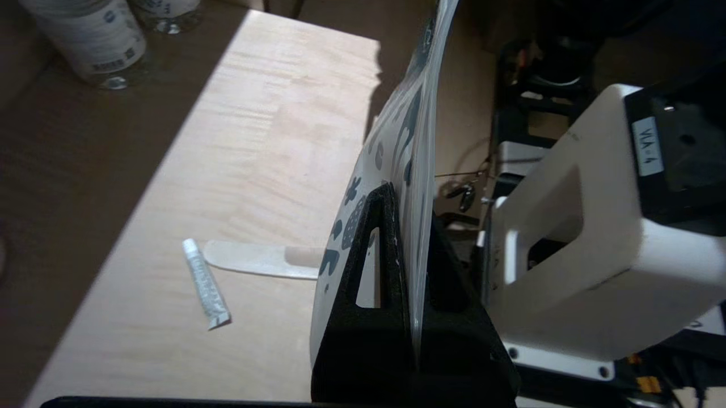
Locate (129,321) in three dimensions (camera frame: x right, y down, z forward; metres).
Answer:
(-0.172, 0.083, 0.264)

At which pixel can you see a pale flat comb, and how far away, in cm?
[254, 259], 29.2 cm

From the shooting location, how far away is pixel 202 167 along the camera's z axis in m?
0.325

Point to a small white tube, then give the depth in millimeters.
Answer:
(205, 284), 271 millimeters

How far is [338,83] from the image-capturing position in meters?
0.387

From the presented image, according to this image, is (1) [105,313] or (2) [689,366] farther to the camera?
(2) [689,366]

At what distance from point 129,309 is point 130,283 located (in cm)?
1.9

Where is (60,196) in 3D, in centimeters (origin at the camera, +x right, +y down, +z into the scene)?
(-25.2, -0.9, 29.8)

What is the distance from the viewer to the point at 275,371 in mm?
261

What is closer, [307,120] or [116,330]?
[116,330]

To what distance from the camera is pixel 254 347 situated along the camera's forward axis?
0.872ft

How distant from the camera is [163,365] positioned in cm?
25.4

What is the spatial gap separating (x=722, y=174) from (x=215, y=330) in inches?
12.94

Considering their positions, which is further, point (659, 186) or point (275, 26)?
point (275, 26)

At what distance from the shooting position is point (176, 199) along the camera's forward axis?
0.309 meters

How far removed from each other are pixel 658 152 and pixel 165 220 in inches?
13.60

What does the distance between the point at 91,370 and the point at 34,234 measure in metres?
0.121

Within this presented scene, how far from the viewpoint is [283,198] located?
0.321 metres

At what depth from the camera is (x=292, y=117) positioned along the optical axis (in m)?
0.360
